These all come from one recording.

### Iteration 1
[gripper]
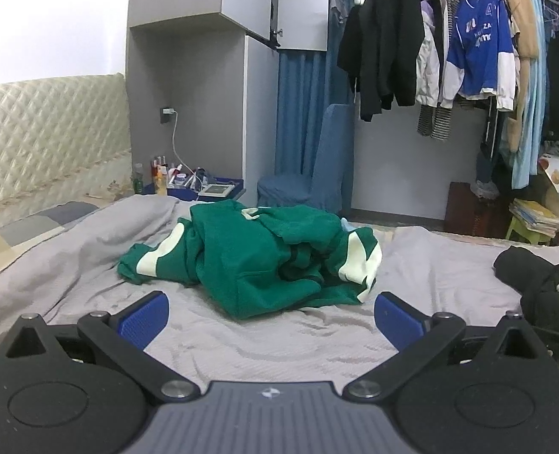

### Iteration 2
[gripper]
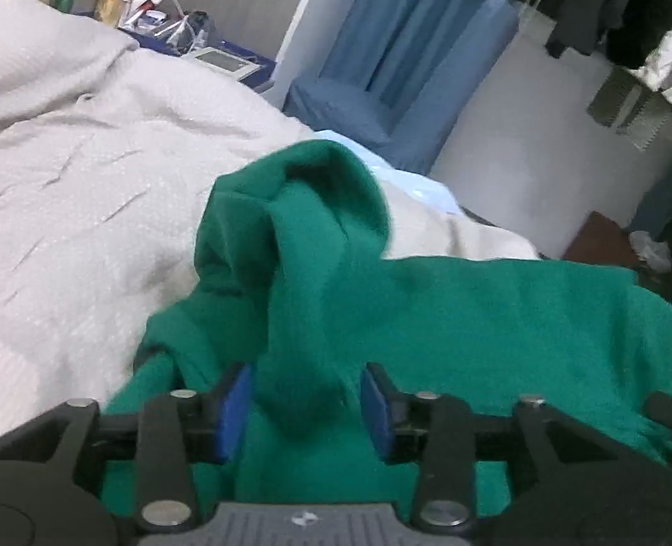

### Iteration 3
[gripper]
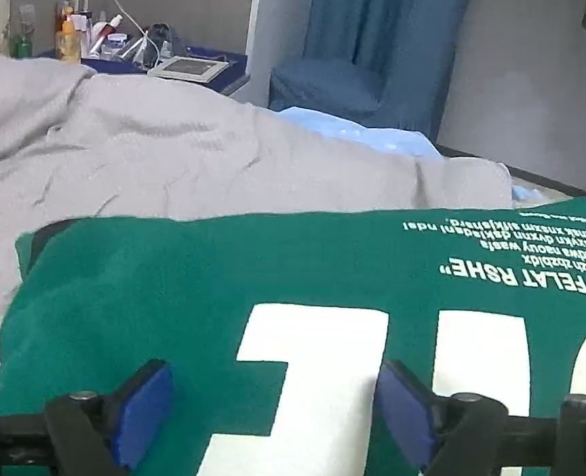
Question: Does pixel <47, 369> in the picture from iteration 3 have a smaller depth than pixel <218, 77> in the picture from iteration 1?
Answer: yes

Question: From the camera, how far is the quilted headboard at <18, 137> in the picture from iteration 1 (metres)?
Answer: about 0.69 m

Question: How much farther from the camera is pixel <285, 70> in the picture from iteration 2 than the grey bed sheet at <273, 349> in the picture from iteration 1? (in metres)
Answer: 0.71 m

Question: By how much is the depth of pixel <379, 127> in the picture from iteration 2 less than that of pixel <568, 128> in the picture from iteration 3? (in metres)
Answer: 0.65 m

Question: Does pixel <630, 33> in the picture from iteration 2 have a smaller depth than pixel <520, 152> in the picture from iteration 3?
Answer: yes

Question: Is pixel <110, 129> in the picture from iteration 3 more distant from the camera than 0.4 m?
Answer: yes

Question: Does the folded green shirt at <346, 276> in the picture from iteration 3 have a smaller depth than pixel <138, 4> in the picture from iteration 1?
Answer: yes

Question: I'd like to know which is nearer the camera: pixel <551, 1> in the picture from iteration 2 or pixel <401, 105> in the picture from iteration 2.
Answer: pixel <551, 1> in the picture from iteration 2

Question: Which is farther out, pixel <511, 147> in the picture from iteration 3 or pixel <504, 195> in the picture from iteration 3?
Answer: pixel <511, 147> in the picture from iteration 3

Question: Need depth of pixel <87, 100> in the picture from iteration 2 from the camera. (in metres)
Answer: about 0.38 m

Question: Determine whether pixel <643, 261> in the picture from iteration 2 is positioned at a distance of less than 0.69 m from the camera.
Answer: no

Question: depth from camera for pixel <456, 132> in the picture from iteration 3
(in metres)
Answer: about 2.10 m

